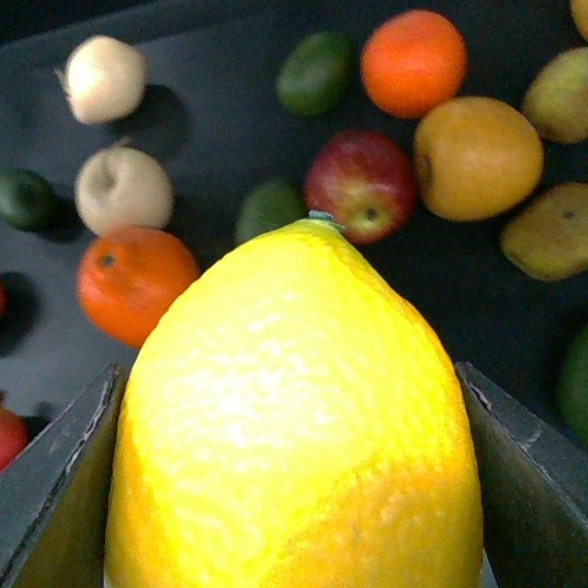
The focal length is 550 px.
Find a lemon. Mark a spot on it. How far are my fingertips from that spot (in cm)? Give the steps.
Where the fingertips would meet: at (282, 386), depth ≈ 10.0 cm
Lemon: at (296, 408), depth ≈ 7.3 cm
Ahead = object depth − fingertip depth = 7.3 − 10.0 = -2.7 cm
Right of the fingertips ≈ 0.0 cm
Down from the fingertips ≈ -0.3 cm
Straight-line distance = √(ahead² + right² + down²) = √((-2.7)² + 0.0² + (-0.3)²) = 2.7 cm
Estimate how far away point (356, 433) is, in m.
0.07
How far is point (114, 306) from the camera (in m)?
0.41
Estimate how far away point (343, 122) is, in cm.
49.3
